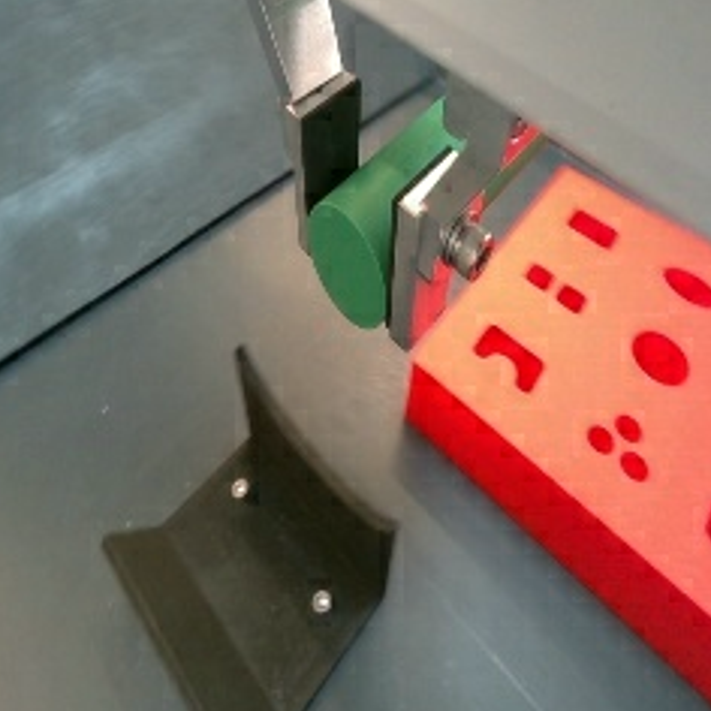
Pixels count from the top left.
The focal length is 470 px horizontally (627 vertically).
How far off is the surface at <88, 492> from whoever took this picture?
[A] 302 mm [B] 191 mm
[A] 302 mm
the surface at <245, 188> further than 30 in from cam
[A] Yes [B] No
[B] No
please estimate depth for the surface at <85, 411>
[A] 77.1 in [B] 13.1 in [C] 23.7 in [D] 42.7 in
[B] 13.1 in
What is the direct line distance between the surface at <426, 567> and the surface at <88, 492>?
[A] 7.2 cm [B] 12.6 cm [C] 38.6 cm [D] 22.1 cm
[D] 22.1 cm
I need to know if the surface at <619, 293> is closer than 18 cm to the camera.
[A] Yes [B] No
[B] No
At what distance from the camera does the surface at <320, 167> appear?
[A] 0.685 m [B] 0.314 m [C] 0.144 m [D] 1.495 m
[C] 0.144 m
